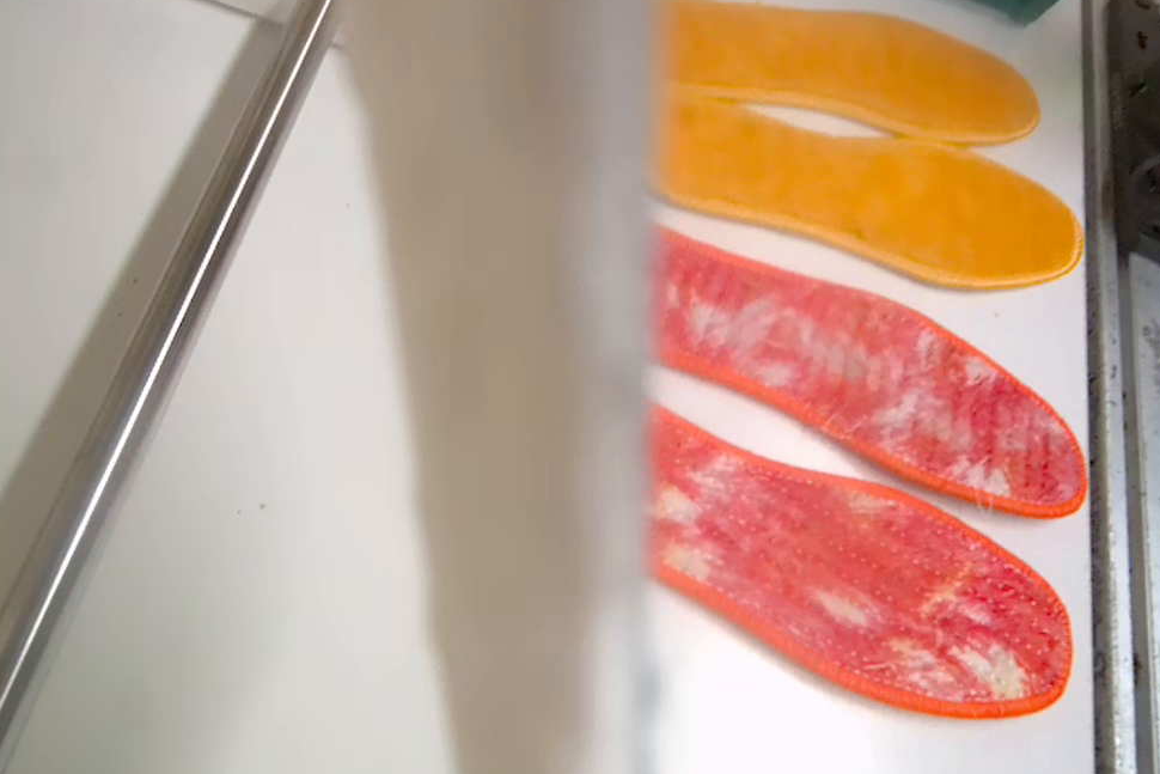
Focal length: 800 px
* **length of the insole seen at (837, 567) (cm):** 17
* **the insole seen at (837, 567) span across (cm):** 7
